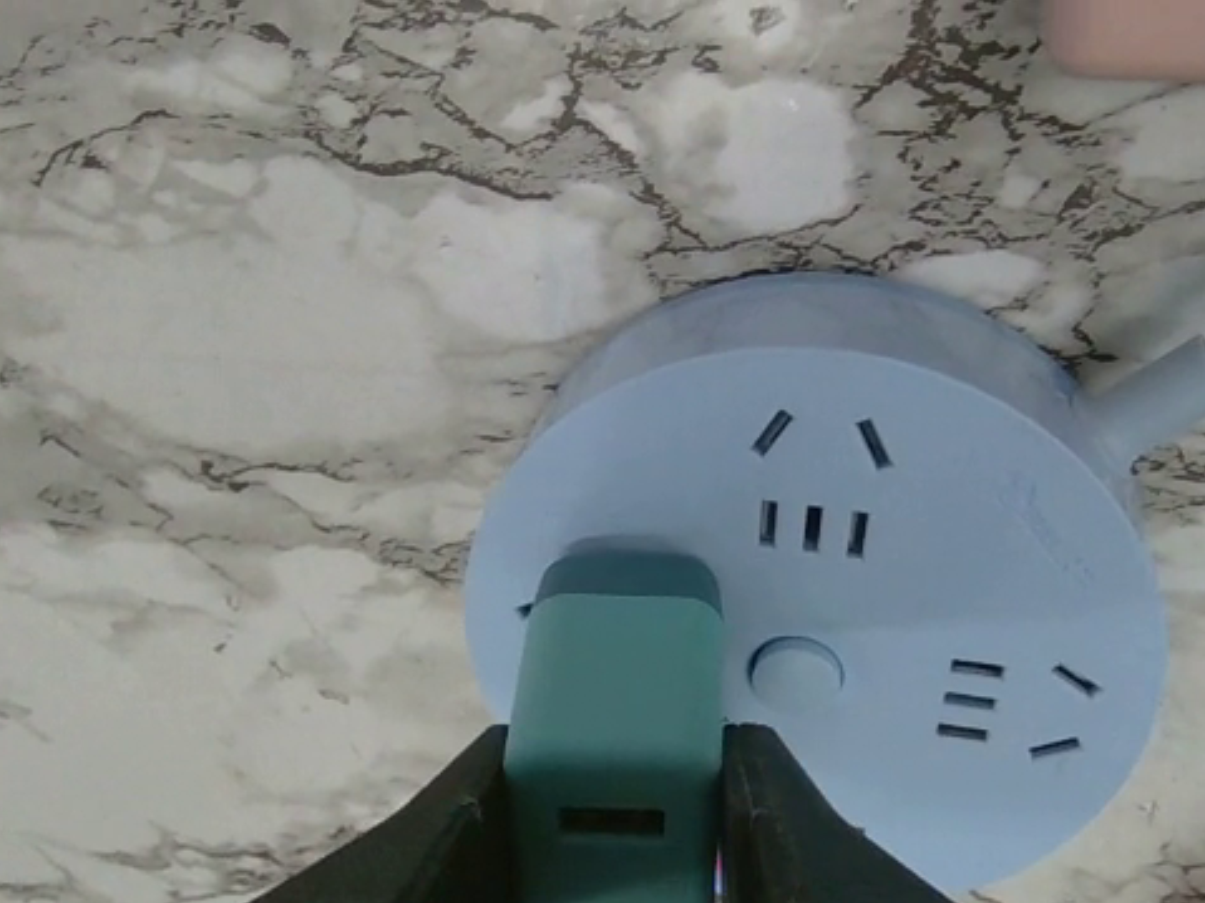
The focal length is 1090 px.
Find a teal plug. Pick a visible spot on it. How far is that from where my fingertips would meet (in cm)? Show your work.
Where the fingertips would meet: at (622, 748), depth ≈ 14.9 cm
Teal plug: at (617, 705), depth ≈ 13.2 cm
Ahead = object depth − fingertip depth = 13.2 − 14.9 = -1.7 cm
Right of the fingertips ≈ 0.0 cm
Down from the fingertips ≈ -0.7 cm
Distance = √(ahead² + right² + down²) = √((-1.7)² + 0.0² + (-0.7)²) = 1.8 cm
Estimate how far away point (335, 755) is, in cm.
24.5
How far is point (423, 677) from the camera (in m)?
0.225
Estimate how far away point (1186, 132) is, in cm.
14.3
